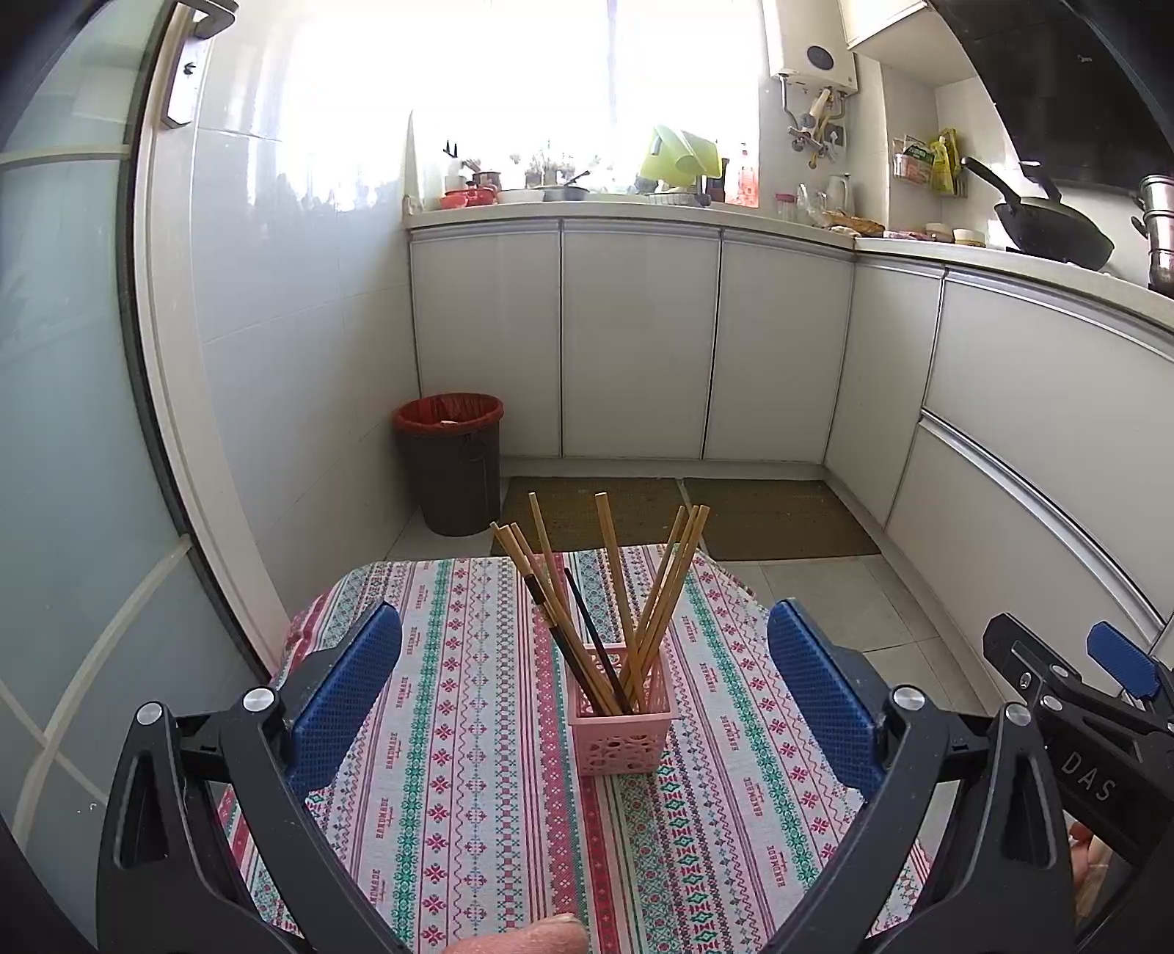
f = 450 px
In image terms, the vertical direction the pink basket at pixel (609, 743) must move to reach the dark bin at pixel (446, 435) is up.
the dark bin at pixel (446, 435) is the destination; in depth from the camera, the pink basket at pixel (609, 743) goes farther
